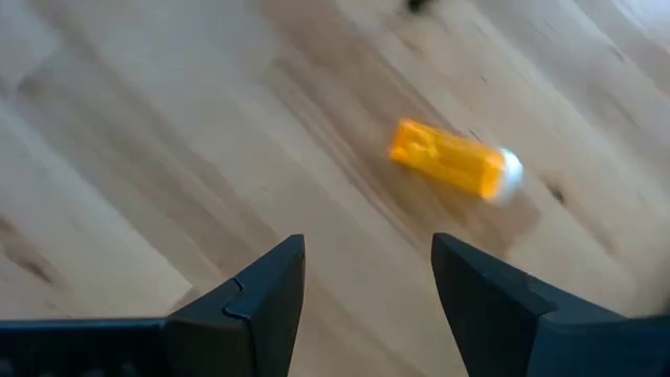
Check whether the white cap located at 513,178 sits less than 7 cm away from the jaw tips. Write 1 for yes and 0 for no.
Answer: 0
Check whether the yellow medicine bottle located at 483,169 sits less than 22 cm away from the jaw tips. Write 1 for yes and 0 for no.
Answer: 1
